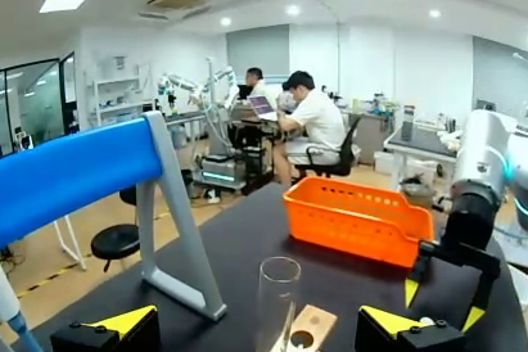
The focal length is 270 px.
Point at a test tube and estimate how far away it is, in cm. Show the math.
Position in the image: (278, 271)
Endpoints: (257, 325), (290, 328)
Size in the image = √((290 − 257)² + (328 − 325)²) = 33 px
True size ≈ 1.8 cm
Depth = focal length × true size / size in the image = 270 × 1.8 / 33 = 14.7 cm
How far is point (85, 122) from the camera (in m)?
3.886
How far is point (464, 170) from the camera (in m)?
0.312
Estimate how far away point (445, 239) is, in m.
0.316
